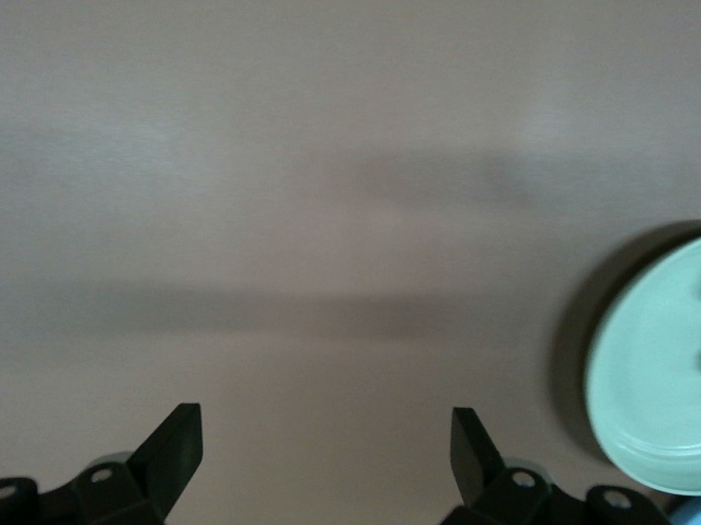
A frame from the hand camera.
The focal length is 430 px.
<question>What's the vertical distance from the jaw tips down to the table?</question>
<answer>12.2 cm</answer>
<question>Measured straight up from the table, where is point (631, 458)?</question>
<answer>1.9 cm</answer>
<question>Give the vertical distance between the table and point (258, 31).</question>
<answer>0.0 cm</answer>
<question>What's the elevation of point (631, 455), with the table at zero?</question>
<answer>1.8 cm</answer>
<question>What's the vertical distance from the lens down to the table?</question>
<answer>26.9 cm</answer>
